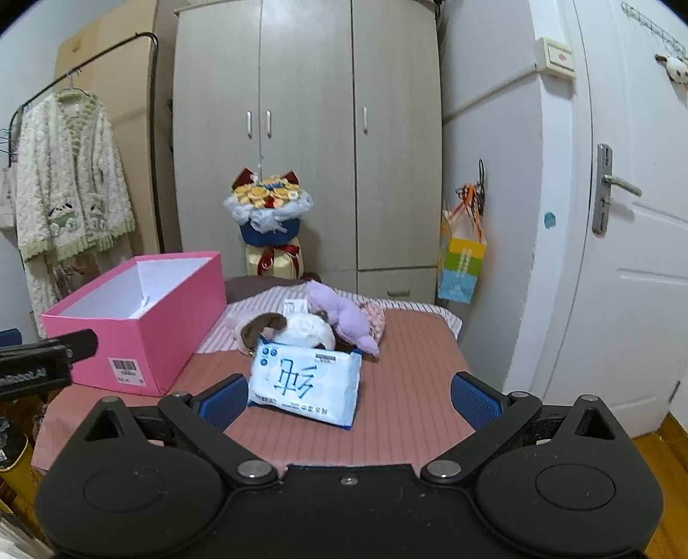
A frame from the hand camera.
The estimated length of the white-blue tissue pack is 0.12 metres.
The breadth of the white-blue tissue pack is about 0.07 metres.
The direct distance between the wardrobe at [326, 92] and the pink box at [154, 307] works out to 1.04 metres.
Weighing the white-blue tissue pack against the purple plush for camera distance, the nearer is the white-blue tissue pack.
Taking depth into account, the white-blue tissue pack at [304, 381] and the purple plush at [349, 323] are 0.11 metres apart.
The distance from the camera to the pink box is 0.33 metres.
